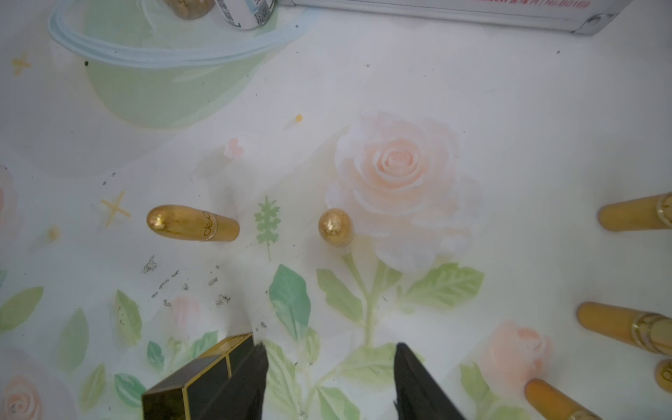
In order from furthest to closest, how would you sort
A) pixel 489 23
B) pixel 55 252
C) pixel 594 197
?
pixel 55 252
pixel 489 23
pixel 594 197

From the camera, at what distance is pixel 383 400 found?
0.554 feet

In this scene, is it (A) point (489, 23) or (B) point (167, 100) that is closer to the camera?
(A) point (489, 23)

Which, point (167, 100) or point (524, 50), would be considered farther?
point (167, 100)

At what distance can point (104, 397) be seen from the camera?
0.193 meters

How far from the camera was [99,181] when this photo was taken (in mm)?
215

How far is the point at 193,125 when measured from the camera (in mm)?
210

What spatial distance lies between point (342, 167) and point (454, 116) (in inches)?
3.73

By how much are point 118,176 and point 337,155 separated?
20.0cm

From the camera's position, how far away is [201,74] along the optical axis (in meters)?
0.214

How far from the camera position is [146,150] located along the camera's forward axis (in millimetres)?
213

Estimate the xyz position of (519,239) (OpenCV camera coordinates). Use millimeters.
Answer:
(137, 13, 169)

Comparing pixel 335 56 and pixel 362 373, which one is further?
pixel 335 56

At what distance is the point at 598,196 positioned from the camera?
16.6 cm

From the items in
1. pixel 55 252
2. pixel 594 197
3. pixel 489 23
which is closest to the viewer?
pixel 594 197

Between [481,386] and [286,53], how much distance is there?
28.6 centimetres

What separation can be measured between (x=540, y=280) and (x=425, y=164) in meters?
0.110

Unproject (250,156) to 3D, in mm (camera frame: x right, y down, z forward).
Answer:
(-67, -50, 200)

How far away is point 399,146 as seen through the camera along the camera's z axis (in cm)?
18.6

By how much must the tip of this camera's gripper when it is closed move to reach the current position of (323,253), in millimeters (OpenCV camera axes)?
(-6, -26, 89)

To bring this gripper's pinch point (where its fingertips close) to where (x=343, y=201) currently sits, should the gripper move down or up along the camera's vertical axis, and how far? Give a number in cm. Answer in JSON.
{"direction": "up", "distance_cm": 6.4}

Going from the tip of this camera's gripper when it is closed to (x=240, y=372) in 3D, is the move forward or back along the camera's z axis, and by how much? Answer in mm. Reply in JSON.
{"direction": "back", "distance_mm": 20}

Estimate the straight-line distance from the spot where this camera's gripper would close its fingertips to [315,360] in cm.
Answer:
9.6

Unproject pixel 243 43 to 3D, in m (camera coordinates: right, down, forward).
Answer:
(-0.078, -0.148, 0.212)

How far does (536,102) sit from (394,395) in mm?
228

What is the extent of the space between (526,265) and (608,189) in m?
0.076

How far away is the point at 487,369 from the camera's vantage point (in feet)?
0.535
